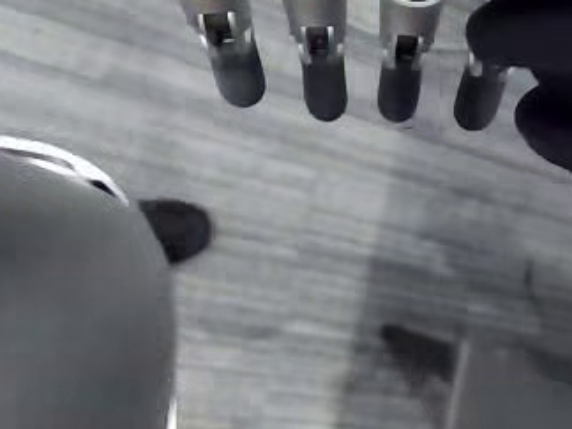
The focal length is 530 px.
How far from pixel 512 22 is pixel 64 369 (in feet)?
0.362

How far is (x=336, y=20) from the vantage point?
0.452 feet

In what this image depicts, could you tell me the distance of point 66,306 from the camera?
0.418 ft

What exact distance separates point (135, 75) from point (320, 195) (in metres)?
0.246

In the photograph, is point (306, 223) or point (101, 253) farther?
point (306, 223)

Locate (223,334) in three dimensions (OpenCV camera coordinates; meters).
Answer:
(-0.070, 0.139, 0.633)

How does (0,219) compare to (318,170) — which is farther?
(318,170)

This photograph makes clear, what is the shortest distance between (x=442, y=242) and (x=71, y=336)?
0.628m

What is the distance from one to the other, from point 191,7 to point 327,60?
0.157 ft

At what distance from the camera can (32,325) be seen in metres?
0.118

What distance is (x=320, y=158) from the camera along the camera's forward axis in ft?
2.185

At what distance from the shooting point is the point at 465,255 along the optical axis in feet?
2.313

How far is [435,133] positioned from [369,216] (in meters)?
0.148

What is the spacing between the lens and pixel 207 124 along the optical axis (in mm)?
639

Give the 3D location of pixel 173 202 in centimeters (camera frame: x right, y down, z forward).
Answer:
(-12.3, -1.4, 62.7)

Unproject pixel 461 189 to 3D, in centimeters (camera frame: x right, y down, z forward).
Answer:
(24.2, -3.5, 70.8)

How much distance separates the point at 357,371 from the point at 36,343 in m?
0.595

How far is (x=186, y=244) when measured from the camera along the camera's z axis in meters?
0.624

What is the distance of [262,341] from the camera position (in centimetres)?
64.3

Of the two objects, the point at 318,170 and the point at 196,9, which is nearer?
the point at 196,9

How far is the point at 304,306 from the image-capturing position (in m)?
0.655
